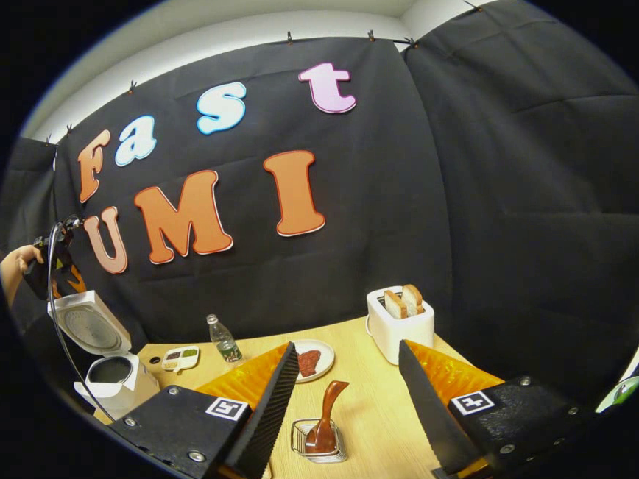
[request] How far back from the lens is the surface at [235, 77] in cm? Just the number.
[reply] 65.2
[request] Assess if the surface at [236, 395] is at a larger distance from the camera than the surface at [210, 252]. Yes or no?
[reply] No.
[request] Could you work out the distance between the surface at [452, 271] and the surface at [236, 395] in cm? Just the number.
[reply] 95.7
[request] Between the surface at [235, 77] and the surface at [219, 293], what's the distance in cm? Just the number.
[reply] 92.3
[request] Check whether the distance from the camera to the surface at [327, 105] exceeds 40 cm. Yes or no?
[reply] Yes.
